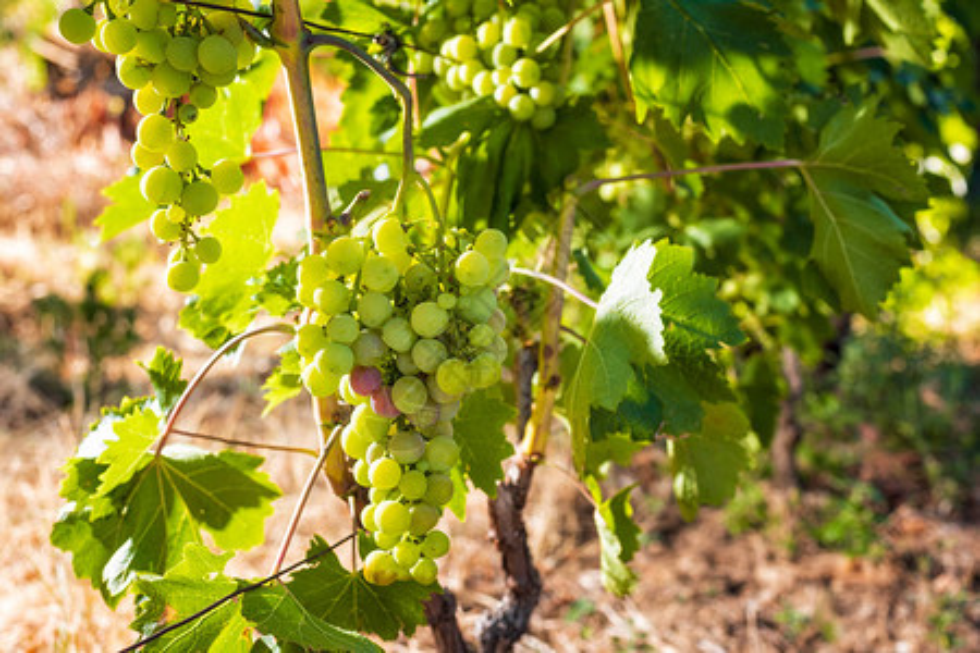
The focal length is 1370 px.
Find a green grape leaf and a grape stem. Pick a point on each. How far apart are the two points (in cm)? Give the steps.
Green grape leaf: at (617, 345), depth ≈ 77.6 cm
Grape stem: at (397, 92), depth ≈ 75.0 cm
Gap in the image plane ≈ 18.5 cm
Depth gap = 77.6 - 75.0 = 2.6 cm
Straight-line distance = √(gap in the image plane² + depth gap²) = √(18.5² + 2.6²) = 18.7 cm
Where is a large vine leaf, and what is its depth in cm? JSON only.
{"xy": [153, 501], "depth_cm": 86.4}
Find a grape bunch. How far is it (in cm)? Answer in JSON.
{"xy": [401, 371], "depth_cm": 71.6}
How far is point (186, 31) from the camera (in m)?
0.70
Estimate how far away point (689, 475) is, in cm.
104.5
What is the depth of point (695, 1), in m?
0.90
